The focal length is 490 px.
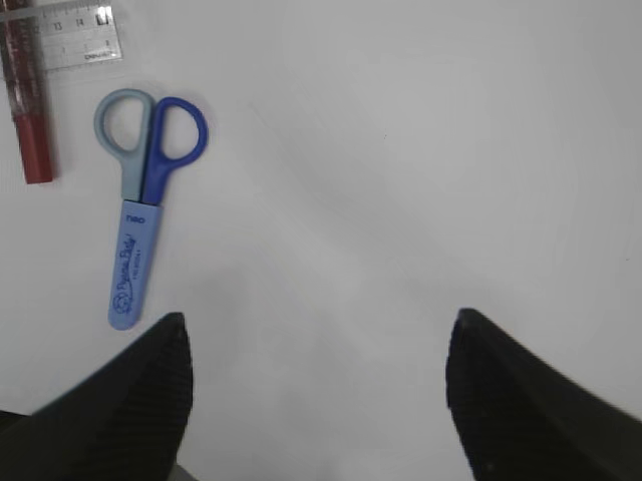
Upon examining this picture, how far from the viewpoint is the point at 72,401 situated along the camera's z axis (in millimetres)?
80

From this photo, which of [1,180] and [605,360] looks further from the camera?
[605,360]

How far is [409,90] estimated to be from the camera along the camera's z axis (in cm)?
25.8

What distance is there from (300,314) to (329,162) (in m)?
0.085

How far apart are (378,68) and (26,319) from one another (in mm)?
226

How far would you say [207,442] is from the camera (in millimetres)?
280

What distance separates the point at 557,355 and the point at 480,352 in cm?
22.5

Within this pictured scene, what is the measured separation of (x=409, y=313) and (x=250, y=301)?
9.0 cm

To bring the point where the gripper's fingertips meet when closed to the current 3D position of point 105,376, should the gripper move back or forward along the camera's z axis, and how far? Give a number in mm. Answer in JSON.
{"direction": "back", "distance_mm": 34}

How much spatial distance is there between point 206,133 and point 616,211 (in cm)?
22.9

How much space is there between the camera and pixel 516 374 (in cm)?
8.7

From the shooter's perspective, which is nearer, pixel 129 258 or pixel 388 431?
pixel 129 258

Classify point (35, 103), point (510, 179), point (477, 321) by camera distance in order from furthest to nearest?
point (510, 179), point (35, 103), point (477, 321)

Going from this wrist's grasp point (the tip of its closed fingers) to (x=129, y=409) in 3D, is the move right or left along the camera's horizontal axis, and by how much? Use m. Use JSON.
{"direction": "left", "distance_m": 0.031}

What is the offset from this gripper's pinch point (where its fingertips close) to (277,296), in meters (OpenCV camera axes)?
(-0.024, 0.016, 0.149)

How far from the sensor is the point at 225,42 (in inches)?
9.73

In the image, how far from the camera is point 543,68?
262mm

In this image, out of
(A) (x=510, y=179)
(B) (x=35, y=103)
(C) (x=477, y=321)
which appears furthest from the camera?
(A) (x=510, y=179)

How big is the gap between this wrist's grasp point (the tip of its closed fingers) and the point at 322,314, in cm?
15.6

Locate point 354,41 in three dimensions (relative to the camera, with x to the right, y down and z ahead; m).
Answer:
(0.016, -0.092, 0.252)

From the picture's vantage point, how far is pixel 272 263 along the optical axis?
0.877 ft

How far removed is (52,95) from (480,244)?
23.5cm

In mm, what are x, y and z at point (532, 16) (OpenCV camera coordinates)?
(108, -106, 257)

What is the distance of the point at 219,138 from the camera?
0.254 meters

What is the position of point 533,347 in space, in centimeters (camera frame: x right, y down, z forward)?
(12.2, 7.3, 28.8)

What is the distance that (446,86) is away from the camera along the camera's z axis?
0.851ft
